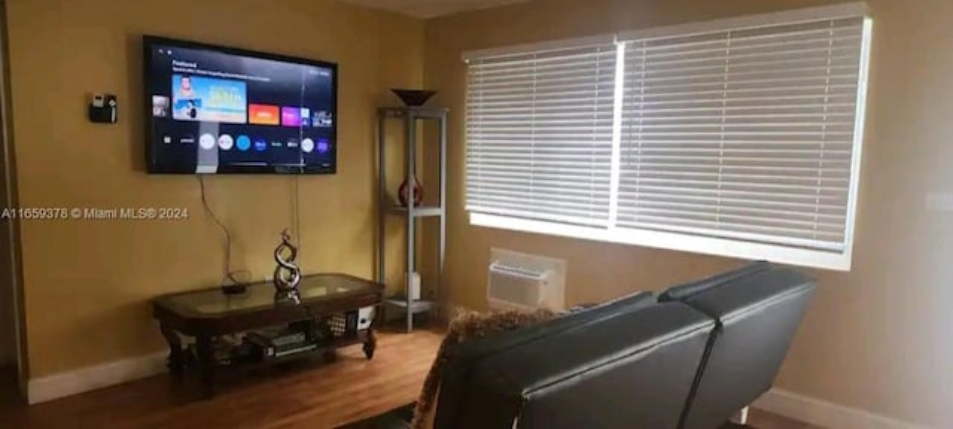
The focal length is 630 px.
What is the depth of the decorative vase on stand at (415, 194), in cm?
442.6
